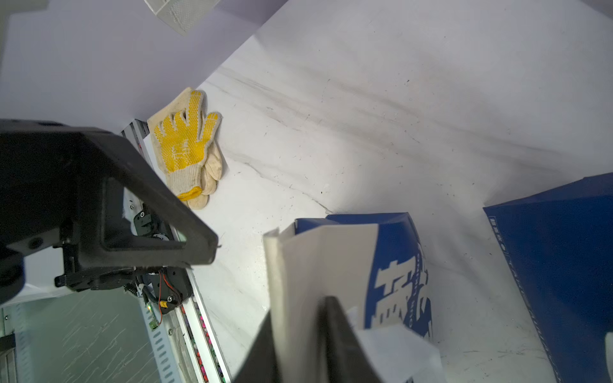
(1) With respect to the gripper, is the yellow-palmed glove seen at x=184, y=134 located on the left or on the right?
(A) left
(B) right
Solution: (A)
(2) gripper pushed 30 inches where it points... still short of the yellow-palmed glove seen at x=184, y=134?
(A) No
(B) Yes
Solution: (A)
